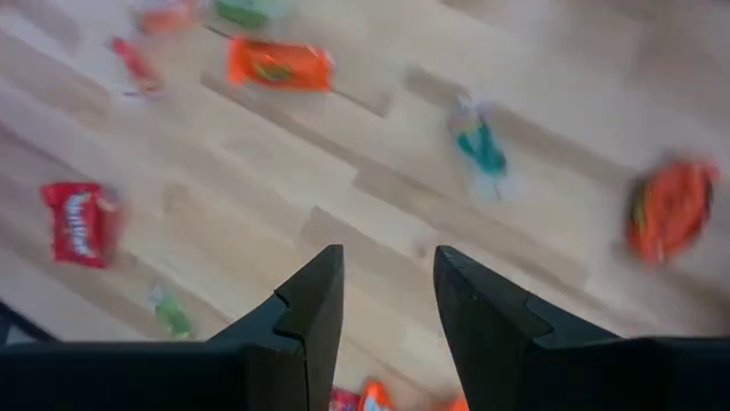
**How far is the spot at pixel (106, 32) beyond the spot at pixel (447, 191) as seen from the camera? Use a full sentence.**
How much farther the spot at pixel (106, 32) is than the spot at pixel (447, 191) from the camera: 1.8 in.

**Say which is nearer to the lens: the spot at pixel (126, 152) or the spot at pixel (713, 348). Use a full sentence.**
Between the spot at pixel (126, 152) and the spot at pixel (713, 348), the lens is nearest to the spot at pixel (713, 348).

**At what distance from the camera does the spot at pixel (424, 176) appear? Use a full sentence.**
In camera coordinates, the spot at pixel (424, 176) has a depth of 10.9 in.

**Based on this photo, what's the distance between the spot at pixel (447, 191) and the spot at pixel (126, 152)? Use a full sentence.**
The actual distance between the spot at pixel (447, 191) and the spot at pixel (126, 152) is close to 11.4 in.

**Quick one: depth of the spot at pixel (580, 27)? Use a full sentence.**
The spot at pixel (580, 27) has a depth from the camera of 9.4 in.

